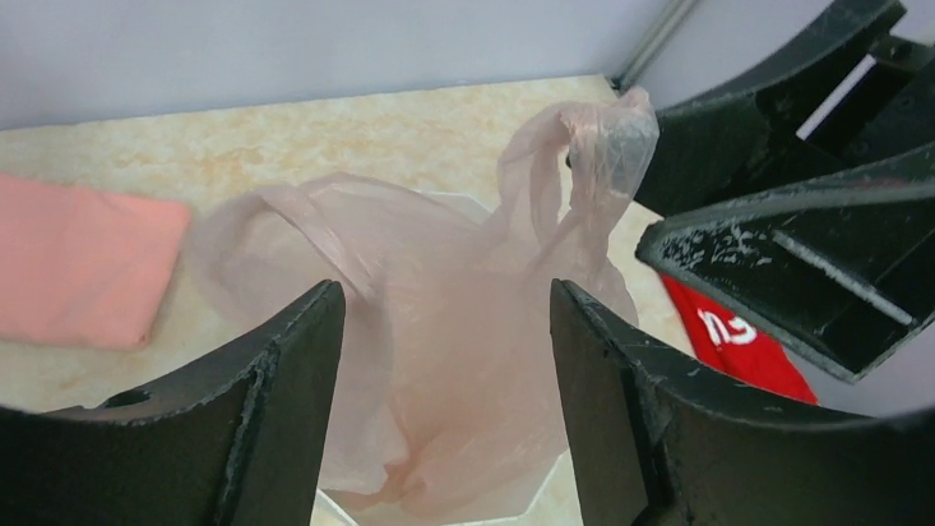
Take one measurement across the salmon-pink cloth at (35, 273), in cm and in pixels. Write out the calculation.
Actual size ~ 16.0 cm
Opposite edges: (23, 342), (51, 186)
Apparent size = sqrt((51 - 23)**2 + (342 - 186)**2) = 158 px
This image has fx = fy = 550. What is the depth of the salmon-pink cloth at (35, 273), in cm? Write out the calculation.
Depth = focal length * actual size / apparent size = 550 * 16.0 / 158 = 55.7 cm
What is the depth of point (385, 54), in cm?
76.1
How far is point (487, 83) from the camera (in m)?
0.90
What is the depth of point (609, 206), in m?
0.19
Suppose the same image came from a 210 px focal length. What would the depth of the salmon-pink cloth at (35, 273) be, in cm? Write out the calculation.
Depth = focal length * actual size / apparent size = 210 * 16.0 / 158 = 21.3 cm
